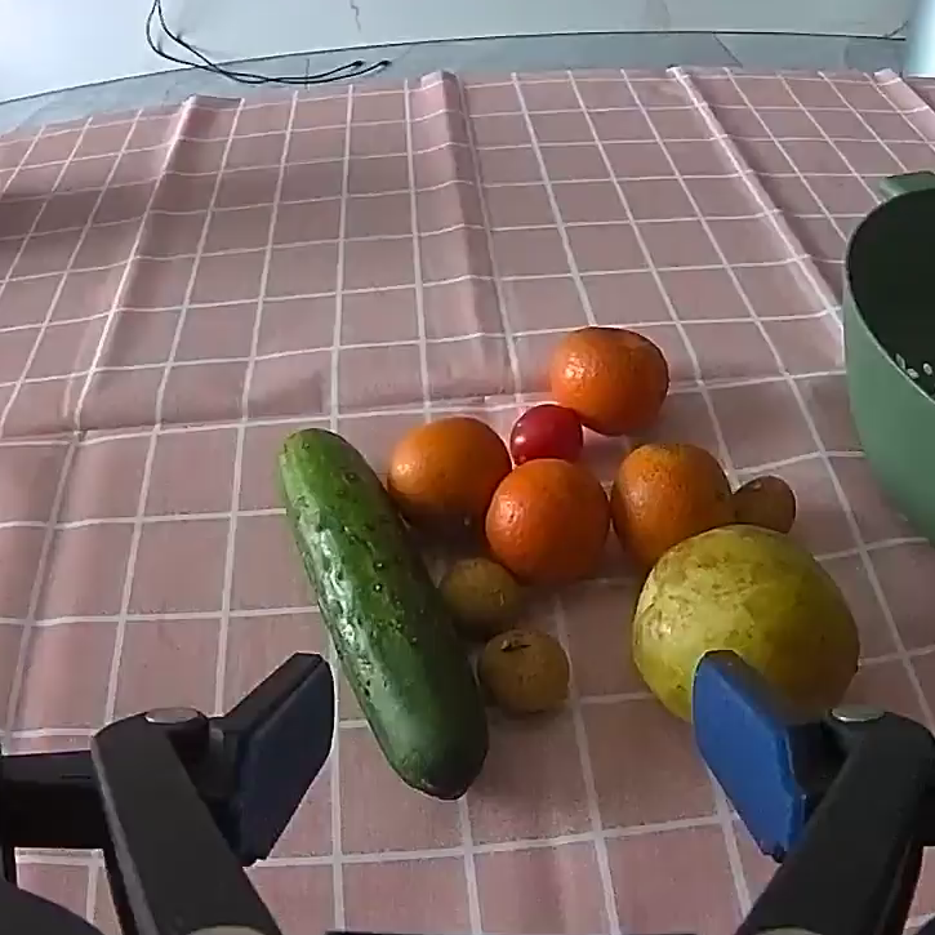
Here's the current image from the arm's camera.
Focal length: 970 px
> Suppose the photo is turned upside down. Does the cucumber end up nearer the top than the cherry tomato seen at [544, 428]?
yes
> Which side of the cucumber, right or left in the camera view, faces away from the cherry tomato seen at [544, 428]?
left
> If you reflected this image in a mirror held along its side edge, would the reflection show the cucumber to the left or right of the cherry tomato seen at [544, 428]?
right
